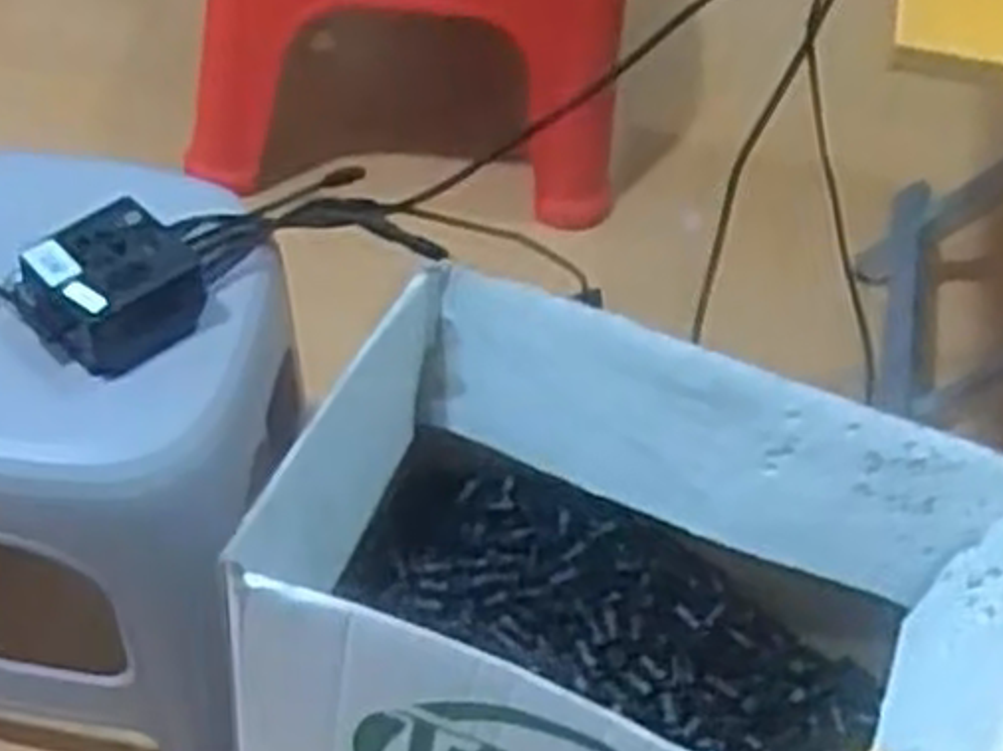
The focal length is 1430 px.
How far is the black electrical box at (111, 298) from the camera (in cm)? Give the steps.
Edges: (39, 337), (194, 246)
Real size: about 10.2 cm
Size in pixels = sqrt((194 - 39)^2 + (337 - 246)^2) = 180 px
Distance from the camera = focal length * real size / size in pixels = 1430 * 10.2 / 180 = 81.0 cm
